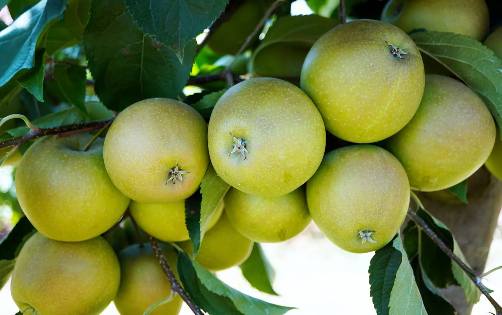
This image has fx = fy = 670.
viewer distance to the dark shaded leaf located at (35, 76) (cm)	39
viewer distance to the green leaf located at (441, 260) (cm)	45
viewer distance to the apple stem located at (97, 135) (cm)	42
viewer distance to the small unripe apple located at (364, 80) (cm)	37
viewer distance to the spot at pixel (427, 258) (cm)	46
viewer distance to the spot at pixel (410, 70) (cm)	38
